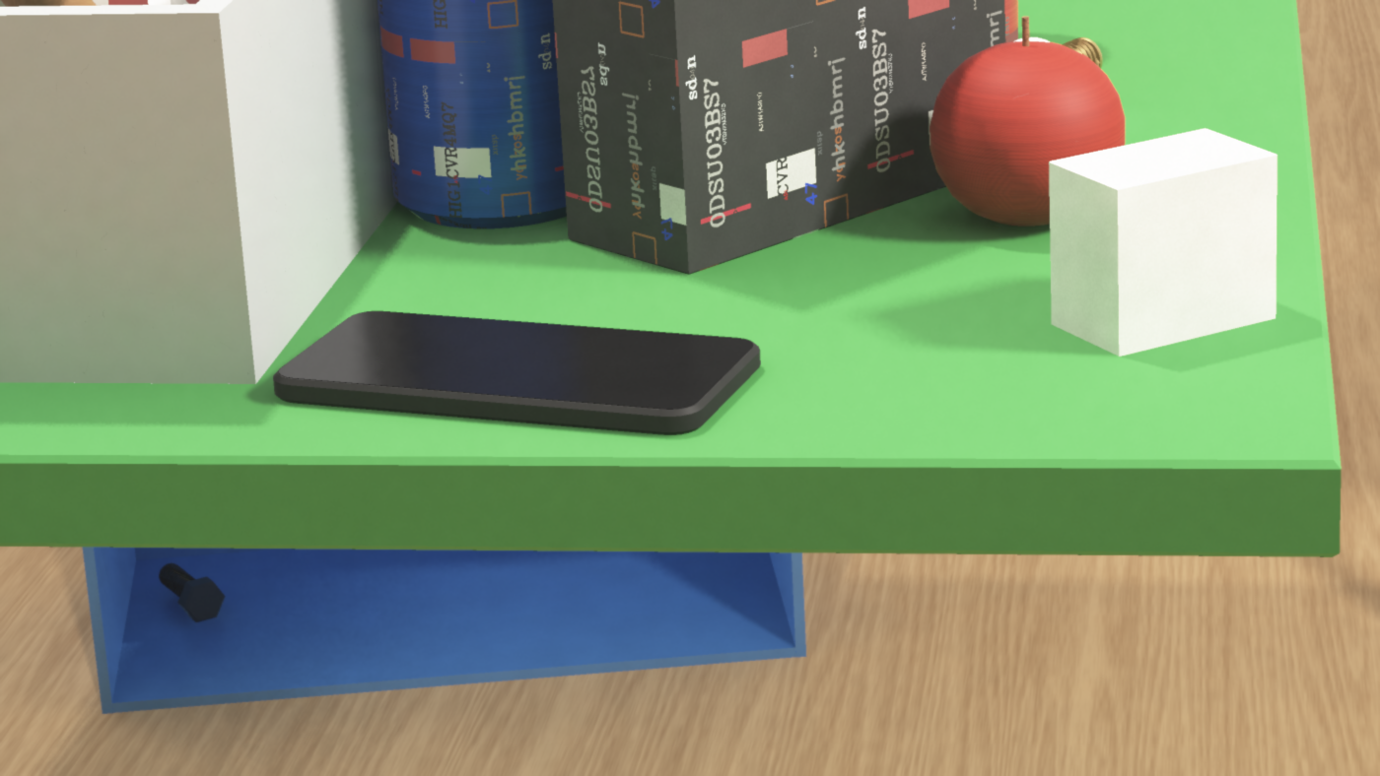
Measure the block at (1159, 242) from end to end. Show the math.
Physical span ≈ 7.0 cm
Edges: (1051, 244), (1275, 240)
Span in pixels = √((1275 − 1051)² + (244 − 240)²) = 224 px
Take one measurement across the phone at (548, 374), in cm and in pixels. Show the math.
Physical span ≈ 14.3 cm
Edges: (296, 355), (738, 389)
Span in pixels = √((738 − 296)² + (389 − 355)²) = 443 px
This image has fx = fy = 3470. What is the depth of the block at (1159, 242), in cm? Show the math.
Distance from the camera = focal length × physical span / span in pixels = 3470 × 7.0 / 224 = 108.4 cm
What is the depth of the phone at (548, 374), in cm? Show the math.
Distance from the camera = focal length × physical span / span in pixels = 3470 × 14.3 / 443 = 112.0 cm
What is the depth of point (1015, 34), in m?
1.399
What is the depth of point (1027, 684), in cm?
258.7
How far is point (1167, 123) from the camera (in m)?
1.314
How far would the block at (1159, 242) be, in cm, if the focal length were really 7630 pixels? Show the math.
Distance from the camera = focal length × physical span / span in pixels = 7630 × 7.0 / 224 = 238.4 cm
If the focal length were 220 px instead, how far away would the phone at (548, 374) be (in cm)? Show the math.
Distance from the camera = focal length × physical span / span in pixels = 220 × 14.3 / 443 = 7.1 cm
